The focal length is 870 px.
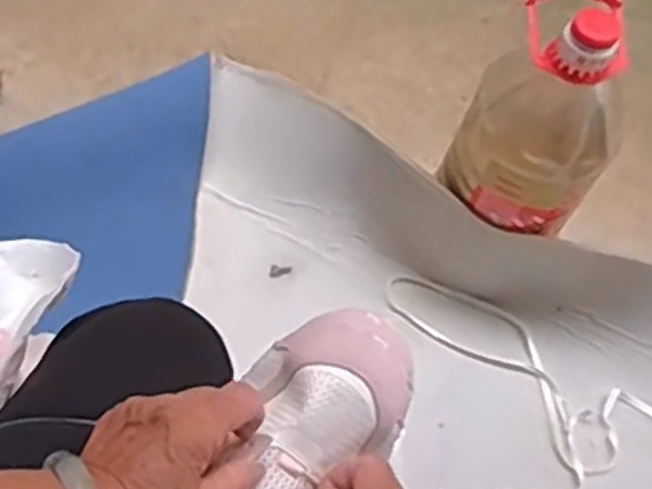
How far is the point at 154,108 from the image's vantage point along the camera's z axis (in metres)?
1.022

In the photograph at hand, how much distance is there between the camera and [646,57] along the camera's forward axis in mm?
1294

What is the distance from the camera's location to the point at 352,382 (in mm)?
489

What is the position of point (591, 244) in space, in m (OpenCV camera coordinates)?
(0.312, 0.000, 1.084)

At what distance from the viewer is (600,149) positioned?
2.795 feet

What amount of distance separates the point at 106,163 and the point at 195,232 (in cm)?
13.1

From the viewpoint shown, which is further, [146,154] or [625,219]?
[625,219]

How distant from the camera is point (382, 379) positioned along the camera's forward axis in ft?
1.664

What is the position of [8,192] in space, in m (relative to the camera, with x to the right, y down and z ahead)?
(-0.360, -0.060, 0.960)

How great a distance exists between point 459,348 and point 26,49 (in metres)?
0.673

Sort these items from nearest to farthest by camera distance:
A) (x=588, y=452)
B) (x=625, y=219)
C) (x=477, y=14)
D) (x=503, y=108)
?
(x=503, y=108), (x=588, y=452), (x=625, y=219), (x=477, y=14)

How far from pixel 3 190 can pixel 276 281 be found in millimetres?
329

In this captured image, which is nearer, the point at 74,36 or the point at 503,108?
the point at 503,108

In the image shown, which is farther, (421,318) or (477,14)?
(477,14)

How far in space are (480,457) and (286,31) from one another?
63.4 cm

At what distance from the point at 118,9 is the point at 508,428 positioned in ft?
2.449

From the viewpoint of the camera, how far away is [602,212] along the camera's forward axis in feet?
3.697

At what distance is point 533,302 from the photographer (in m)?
1.041

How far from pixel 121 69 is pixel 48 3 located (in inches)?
5.86

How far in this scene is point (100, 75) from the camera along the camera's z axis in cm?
113.5

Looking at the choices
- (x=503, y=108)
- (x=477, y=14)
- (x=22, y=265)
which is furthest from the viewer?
(x=477, y=14)

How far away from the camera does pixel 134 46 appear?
1.170 m

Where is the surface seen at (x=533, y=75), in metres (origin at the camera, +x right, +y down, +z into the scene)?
(0.190, -0.156, 0.842)
